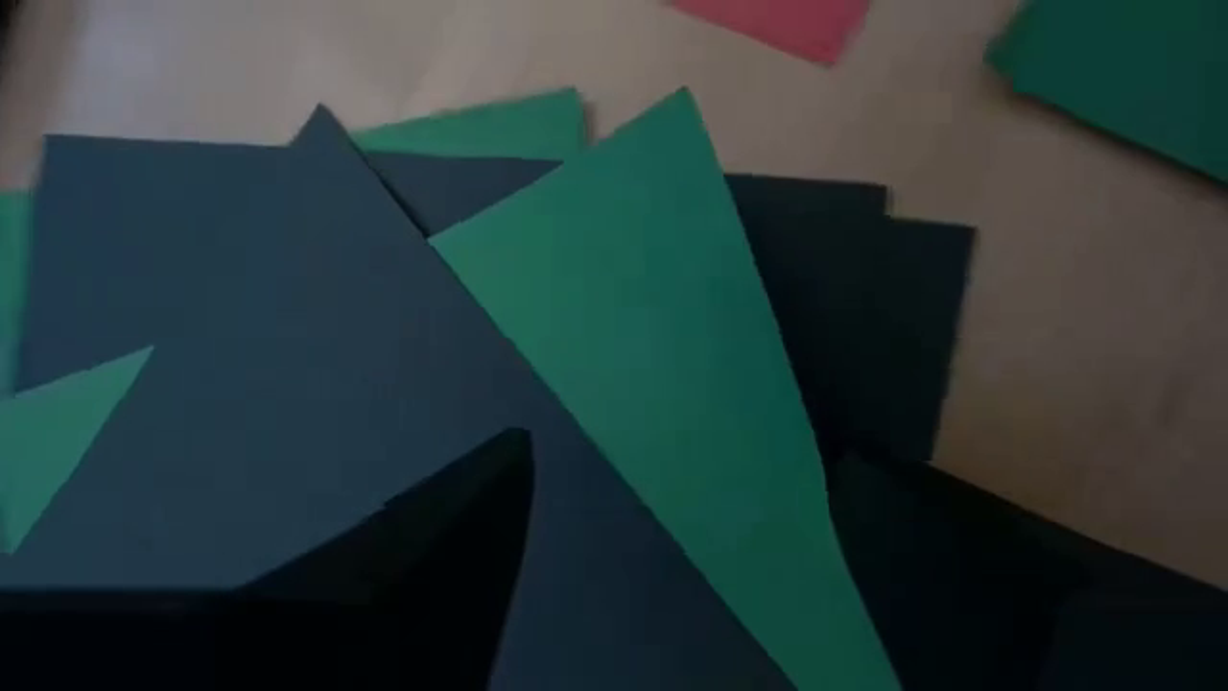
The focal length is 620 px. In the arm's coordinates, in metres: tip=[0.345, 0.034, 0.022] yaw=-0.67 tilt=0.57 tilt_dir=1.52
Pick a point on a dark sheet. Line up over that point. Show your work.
Dark sheet: at (309, 400)
Where the gripper would land: (701, 454)
Gap right in the image ~ -0.110 m
Gap up in the image ~ 0.013 m
Image right, in the arm's axes = (cos(yaw), sin(yaw)) = (cos(-0.67), sin(-0.67)) = (0.784, -0.621)
Image up, in the arm's axes = (-sin(yaw), cos(yaw)) = (0.621, 0.784)
Move = gap right * image right + gap up * image up = -0.110 * (0.784, -0.621) + 0.013 * (0.621, 0.784) = (-0.078, 0.079) m
Goal = tip + move = (0.345, 0.034) + (-0.078, 0.079) = (0.267, 0.113) m
Length of the move = sqrt((-0.078)**2 + 0.079**2) = 0.111 m
Lined up to begin with (within 0.02 m)? 0.111 >= 0.02, so no
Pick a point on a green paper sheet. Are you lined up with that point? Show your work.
Green paper sheet: at (52, 419)
Where the gripper would land: (701, 454)
Gap right in the image ~ -0.236 m
Gap up in the image ~ 0.007 m
Image right, in the arm's axes = (cos(yaw), sin(yaw)) = (cos(-0.67), sin(-0.67)) = (0.784, -0.621)
Image up, in the arm's axes = (-sin(yaw), cos(yaw)) = (0.621, 0.784)
Move = gap right * image right + gap up * image up = -0.236 * (0.784, -0.621) + 0.007 * (0.621, 0.784) = (-0.181, 0.152) m
Goal = tip + move = (0.345, 0.034) + (-0.181, 0.152) = (0.164, 0.186) m
Length of the move = sqrt((-0.181)**2 + 0.152**2) = 0.236 m
Lined up (within 0.02 m)? 0.236 >= 0.02, so no
